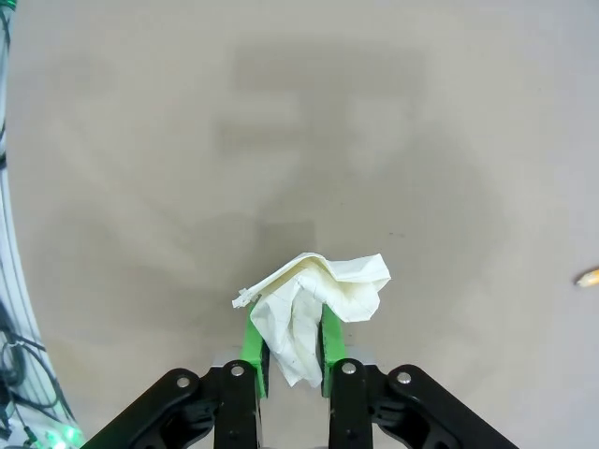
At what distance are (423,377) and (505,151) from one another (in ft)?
0.342

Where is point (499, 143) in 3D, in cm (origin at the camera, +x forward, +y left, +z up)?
(12.9, -8.8, 4.0)

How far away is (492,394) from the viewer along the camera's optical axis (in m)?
0.170

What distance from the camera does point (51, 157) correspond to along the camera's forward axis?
136 mm

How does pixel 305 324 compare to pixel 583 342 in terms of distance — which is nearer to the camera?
pixel 305 324

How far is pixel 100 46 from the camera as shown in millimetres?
121

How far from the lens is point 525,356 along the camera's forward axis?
0.161 meters

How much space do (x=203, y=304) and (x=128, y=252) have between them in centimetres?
4.4

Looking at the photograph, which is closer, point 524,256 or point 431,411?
point 431,411

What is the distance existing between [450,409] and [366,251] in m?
0.079

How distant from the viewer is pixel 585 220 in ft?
0.447

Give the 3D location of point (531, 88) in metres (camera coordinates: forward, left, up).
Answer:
(0.120, -0.106, 0.067)

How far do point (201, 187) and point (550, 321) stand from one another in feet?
0.655

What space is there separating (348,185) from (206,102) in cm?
6.8

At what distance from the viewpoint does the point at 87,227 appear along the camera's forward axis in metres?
0.146

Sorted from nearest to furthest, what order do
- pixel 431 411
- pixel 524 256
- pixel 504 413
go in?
pixel 431 411 → pixel 524 256 → pixel 504 413

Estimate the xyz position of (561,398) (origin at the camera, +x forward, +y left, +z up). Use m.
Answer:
(0.174, -0.191, -0.119)

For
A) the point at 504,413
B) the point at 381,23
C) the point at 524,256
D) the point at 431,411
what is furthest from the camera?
the point at 504,413

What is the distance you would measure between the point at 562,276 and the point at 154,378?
0.236 meters

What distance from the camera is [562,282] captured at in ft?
0.481

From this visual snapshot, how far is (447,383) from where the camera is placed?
167 millimetres

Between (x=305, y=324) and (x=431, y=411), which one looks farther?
(x=305, y=324)

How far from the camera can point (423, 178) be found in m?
0.135
